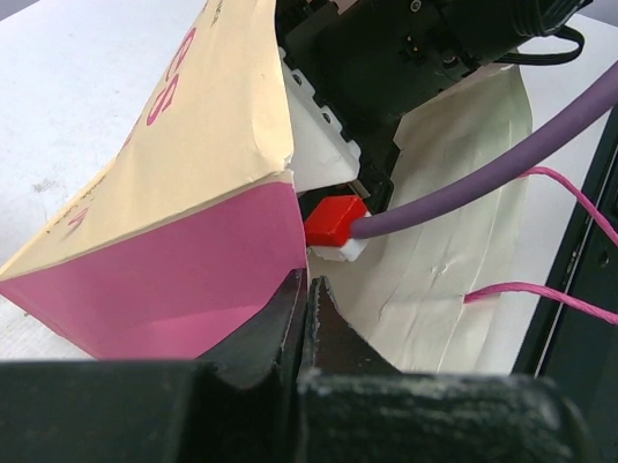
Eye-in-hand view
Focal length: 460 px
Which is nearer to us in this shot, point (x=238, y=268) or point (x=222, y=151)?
Point (x=222, y=151), by the look of it.
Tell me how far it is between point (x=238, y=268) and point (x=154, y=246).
Approximately 0.035 metres.
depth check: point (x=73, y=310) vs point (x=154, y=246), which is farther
The more distant is point (x=73, y=310).
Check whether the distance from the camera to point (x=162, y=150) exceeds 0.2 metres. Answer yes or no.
no
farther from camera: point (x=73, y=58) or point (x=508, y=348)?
Point (x=73, y=58), by depth.
